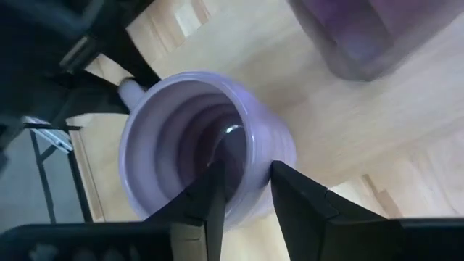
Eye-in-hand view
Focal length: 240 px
Moving left or right — which one takes the gripper toward the handle?
1) left
2) right
1
Would a 17 millimeters advance along the gripper axis move the fingertips beyond the level of the mug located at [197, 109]?
1) No
2) Yes
1
Would a rightward motion of the gripper carry it toward the mug?
1) Yes
2) No
2
